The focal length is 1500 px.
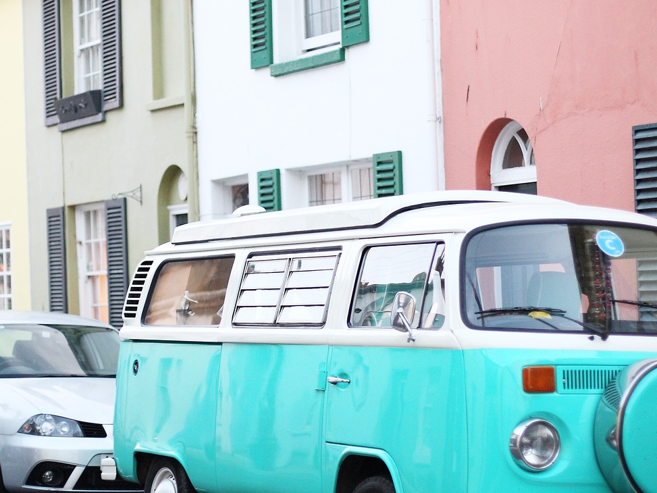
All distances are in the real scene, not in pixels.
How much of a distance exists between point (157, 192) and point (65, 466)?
842cm

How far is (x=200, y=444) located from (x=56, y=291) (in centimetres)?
1362

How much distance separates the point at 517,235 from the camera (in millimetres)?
7783

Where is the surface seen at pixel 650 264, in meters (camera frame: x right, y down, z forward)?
(1.70, 0.09, 7.96)

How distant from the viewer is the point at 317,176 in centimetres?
1727

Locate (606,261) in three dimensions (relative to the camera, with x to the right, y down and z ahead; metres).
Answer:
(1.44, 0.08, 7.83)

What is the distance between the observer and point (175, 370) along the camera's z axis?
32.9 ft

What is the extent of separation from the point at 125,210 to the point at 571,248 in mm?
13677

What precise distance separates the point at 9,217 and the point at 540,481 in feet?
61.1

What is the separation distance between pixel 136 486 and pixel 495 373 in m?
5.53

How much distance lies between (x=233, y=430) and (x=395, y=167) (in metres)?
6.55

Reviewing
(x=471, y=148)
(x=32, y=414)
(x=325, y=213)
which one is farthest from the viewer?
(x=471, y=148)

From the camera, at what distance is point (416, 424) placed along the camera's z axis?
25.2ft

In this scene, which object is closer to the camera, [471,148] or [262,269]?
[262,269]

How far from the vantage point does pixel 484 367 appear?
288 inches

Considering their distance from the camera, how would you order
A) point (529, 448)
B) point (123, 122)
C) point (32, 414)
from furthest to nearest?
point (123, 122) → point (32, 414) → point (529, 448)

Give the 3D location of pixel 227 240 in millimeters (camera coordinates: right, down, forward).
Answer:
(-670, -38, 9918)

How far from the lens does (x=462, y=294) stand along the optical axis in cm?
759

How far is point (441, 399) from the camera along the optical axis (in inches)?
296

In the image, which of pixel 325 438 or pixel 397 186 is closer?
pixel 325 438

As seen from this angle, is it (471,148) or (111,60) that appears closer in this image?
(471,148)

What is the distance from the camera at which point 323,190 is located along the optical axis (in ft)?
56.4

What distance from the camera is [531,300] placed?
7.62 metres
